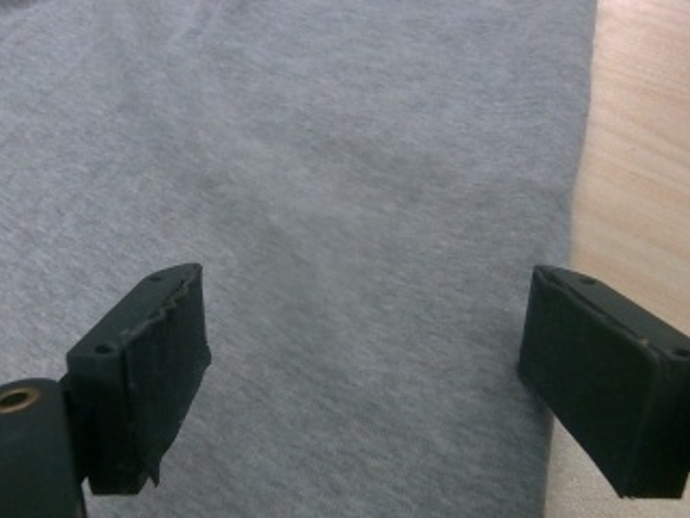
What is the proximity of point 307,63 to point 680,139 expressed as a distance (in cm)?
12.2

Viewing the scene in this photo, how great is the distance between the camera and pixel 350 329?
0.121 m

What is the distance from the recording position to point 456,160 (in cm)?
14.3

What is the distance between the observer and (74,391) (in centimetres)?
6.1

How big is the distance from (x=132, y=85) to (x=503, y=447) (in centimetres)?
15.7

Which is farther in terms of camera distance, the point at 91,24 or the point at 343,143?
the point at 91,24

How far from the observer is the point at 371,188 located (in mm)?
139

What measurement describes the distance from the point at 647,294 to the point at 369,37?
12.1 cm

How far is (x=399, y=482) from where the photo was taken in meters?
0.105

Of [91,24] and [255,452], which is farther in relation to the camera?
[91,24]

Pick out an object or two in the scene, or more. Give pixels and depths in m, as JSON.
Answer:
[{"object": "grey cloth", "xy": [296, 182], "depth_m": 0.140}]

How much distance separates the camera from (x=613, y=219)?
138 mm

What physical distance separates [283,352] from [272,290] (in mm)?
17

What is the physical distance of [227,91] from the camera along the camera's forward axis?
0.155 m

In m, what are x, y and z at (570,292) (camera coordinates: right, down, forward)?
(0.039, 0.006, 0.083)

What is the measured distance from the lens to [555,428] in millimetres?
111

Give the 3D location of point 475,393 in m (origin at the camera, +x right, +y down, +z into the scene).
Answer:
(0.031, 0.032, 0.114)

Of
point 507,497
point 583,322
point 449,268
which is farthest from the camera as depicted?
point 449,268
